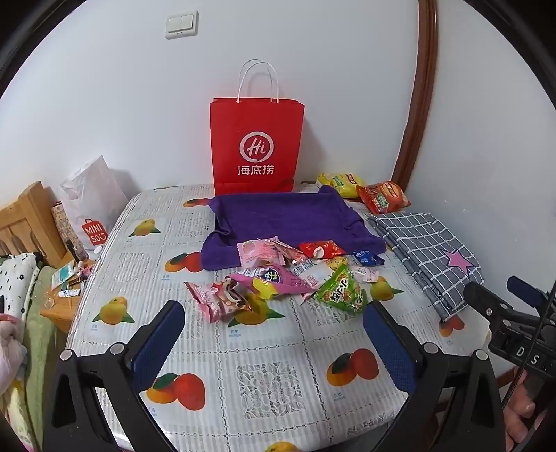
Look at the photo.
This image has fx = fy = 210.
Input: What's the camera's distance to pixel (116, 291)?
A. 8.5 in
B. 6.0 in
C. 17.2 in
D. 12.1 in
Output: D
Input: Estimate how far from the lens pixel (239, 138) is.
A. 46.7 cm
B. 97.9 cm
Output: A
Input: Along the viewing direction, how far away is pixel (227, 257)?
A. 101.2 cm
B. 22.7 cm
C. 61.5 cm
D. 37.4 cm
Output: D
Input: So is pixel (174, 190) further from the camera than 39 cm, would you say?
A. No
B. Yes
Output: B
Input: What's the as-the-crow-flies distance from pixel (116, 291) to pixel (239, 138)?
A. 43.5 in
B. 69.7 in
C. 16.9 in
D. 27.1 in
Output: C
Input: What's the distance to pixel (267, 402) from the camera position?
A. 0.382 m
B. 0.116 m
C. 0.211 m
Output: C
